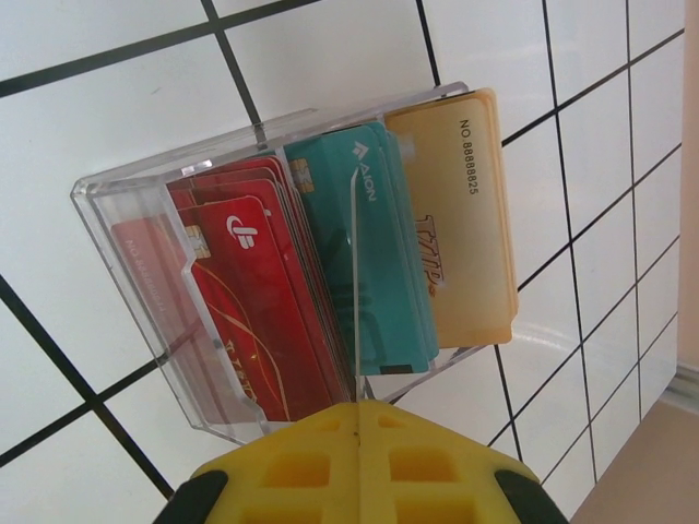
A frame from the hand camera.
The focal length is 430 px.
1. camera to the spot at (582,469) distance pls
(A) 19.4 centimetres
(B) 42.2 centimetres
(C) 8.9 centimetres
B
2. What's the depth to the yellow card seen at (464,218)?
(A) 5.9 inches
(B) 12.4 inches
A
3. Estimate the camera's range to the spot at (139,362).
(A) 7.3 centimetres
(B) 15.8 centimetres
B
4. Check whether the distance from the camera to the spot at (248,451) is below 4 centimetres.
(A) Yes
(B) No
B
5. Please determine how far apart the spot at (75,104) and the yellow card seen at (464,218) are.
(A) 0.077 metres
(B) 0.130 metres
B
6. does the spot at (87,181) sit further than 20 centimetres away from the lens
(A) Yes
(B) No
B
